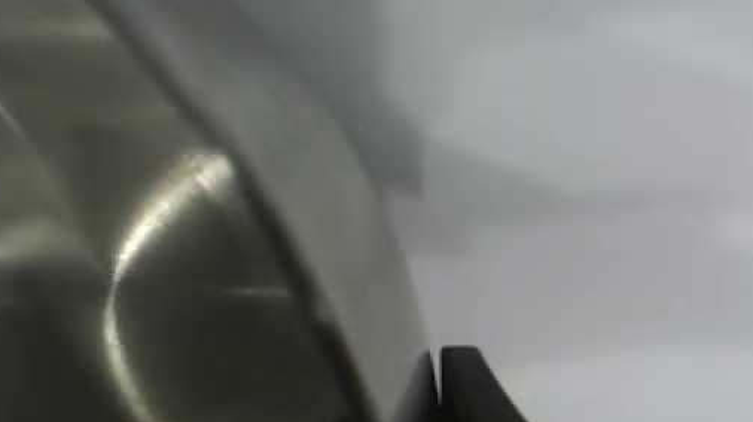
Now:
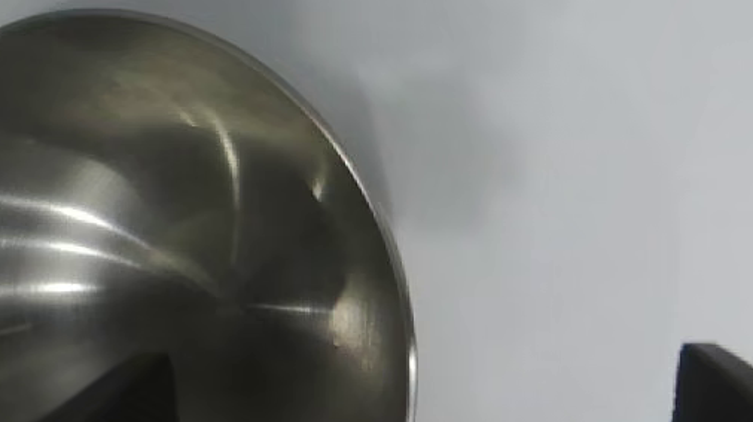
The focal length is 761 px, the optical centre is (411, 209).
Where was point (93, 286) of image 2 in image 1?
out of view
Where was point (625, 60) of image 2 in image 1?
out of view
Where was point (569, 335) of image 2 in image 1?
[445, 48]
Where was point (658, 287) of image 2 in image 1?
out of view
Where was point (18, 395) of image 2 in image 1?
out of view
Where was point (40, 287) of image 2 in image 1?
out of view
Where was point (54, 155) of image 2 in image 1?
out of view
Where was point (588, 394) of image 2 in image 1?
[494, 142]
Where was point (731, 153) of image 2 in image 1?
out of view
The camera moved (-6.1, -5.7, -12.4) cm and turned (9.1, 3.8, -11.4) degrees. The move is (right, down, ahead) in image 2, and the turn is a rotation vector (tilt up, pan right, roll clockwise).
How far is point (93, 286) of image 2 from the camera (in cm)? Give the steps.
In image 1: out of view, so can't triangulate
Depth by eye ≈ 30.5 cm
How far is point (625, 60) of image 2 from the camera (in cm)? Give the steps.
In image 1: out of view, so can't triangulate
Depth by eye ≈ 29.9 cm
